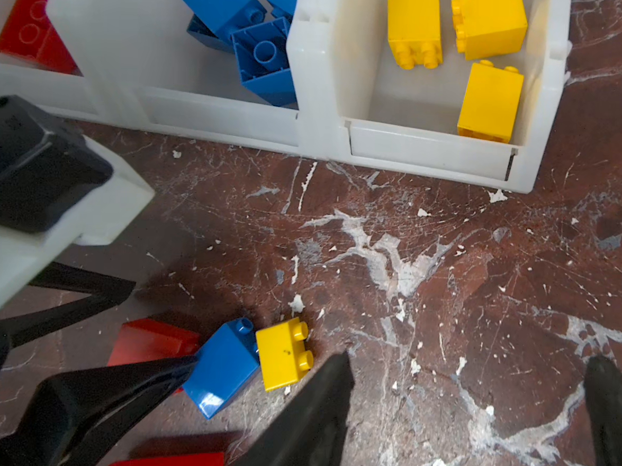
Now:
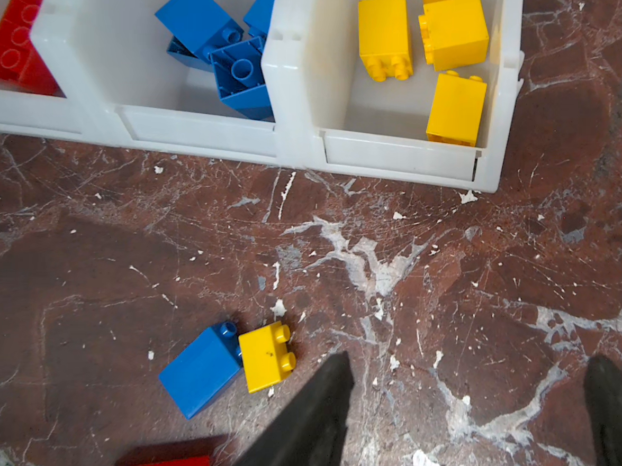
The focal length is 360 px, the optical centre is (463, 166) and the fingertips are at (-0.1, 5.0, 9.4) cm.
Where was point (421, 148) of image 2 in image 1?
[451, 143]
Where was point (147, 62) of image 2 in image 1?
[167, 42]
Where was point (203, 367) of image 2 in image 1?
[220, 362]
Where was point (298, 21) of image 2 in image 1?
[326, 2]
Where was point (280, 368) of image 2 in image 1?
[298, 367]
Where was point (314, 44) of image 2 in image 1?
[342, 27]
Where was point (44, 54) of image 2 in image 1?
[61, 30]
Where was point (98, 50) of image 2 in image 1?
[116, 27]
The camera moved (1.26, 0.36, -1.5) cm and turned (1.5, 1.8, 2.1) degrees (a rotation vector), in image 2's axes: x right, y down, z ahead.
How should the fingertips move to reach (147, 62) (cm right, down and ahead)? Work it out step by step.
Match in image 1: (167, 42)
Lens distortion: small
Corrected for the turn = (167, 42) rotated by (-1.5, -1.8, -2.1) degrees = (146, 61)
Shift in x = 146 − 147 = -1 px, too small to triangulate
Estimated depth ≈ 23.1 cm
Right of the camera ≈ -20.3 cm
Down from the camera ≈ -6.3 cm
Offset = (right, down, depth) − fingertips = (-20.3, -6.3, 23.1) − (-0.1, 5.0, 9.4) = (-20.2, -11.3, 13.7) cm
Would the fingertips close on that exact spot? no
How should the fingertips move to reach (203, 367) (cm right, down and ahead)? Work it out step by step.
Match in image 1: (220, 362)
Lens distortion: small
Corrected for the turn = (220, 362) rotated by (-1.5, -1.8, -2.1) degrees = (207, 388)
Shift in y = 388 − 367 = 21 px
Pixels from centre = 388 − 166 = 222 px
Depth = (focal length × move down − pixels from centre × move ahead) ÷ shift = (360 × 0.36 − 222 × (-1.5)) ÷ 21 = (129.6 − (-333)) ÷ 21 = 462.6 ÷ 21 = 22.0 cm
Right of the camera ≈ -15.9 cm
Down from the camera ≈ 11.6 cm
Offset = (right, down, depth) − fingertips = (-15.9, 11.6, 22.0) − (-0.1, 5.0, 9.4) = (-15.8, 6.6, 12.6) cm
Would the fingertips close on that exact spot? no
